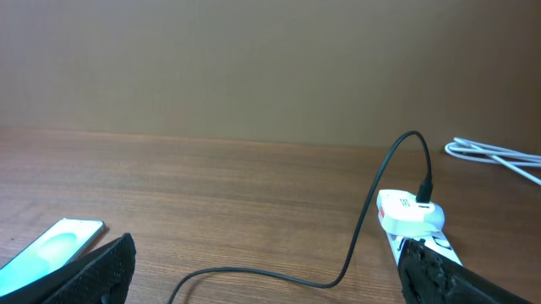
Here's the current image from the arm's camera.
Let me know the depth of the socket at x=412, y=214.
32.7 cm
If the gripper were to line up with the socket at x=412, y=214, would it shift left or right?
right
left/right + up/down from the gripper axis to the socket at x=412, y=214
17.3 cm to the right, then 13.3 cm down
